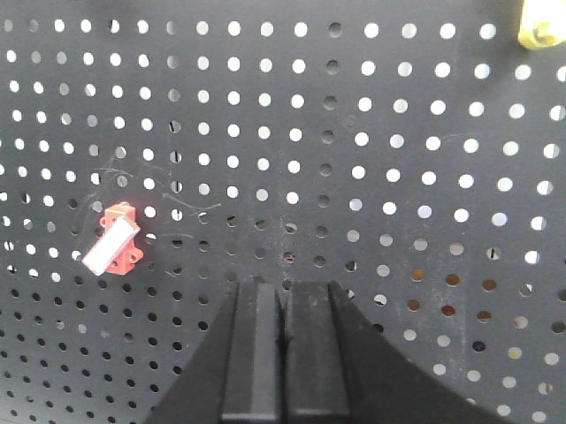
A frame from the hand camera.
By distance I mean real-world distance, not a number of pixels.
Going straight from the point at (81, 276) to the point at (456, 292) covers 0.211 m.
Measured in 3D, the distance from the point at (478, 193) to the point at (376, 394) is 0.158 m.
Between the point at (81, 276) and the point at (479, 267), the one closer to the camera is the point at (479, 267).
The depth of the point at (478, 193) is 0.202 m.
